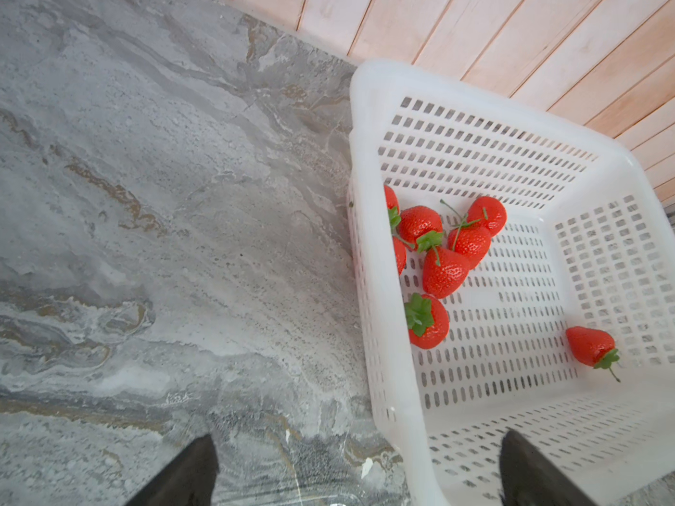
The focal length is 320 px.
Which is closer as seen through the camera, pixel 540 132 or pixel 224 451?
pixel 224 451

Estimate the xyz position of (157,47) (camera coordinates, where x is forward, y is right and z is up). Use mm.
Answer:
(280, -147, 157)

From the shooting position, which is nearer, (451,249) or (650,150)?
(451,249)

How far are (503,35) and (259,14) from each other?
27.0cm

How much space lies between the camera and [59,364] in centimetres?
18.6

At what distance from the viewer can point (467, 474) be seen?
17.5 cm

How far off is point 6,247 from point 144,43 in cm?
17.9

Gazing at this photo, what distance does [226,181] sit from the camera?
26.1cm

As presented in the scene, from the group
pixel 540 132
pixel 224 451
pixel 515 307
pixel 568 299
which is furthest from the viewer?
pixel 568 299

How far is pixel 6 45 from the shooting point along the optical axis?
237mm

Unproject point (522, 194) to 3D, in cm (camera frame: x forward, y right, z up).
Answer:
(34.8, 20.6, 6.0)

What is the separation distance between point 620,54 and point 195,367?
54.4cm

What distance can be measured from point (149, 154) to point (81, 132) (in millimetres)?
41

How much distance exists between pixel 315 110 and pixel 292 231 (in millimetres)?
127

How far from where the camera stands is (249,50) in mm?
316

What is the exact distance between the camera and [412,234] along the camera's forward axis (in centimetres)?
27.1

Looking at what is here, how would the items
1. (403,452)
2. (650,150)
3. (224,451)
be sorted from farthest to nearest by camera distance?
(650,150) → (224,451) → (403,452)

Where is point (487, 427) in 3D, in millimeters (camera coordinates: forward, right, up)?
(253, 123, -134)

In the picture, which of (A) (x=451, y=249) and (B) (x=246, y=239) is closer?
(B) (x=246, y=239)

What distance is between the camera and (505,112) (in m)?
0.257

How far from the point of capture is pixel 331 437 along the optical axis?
22.2cm

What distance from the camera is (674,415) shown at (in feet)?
0.783

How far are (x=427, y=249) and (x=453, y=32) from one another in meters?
0.251
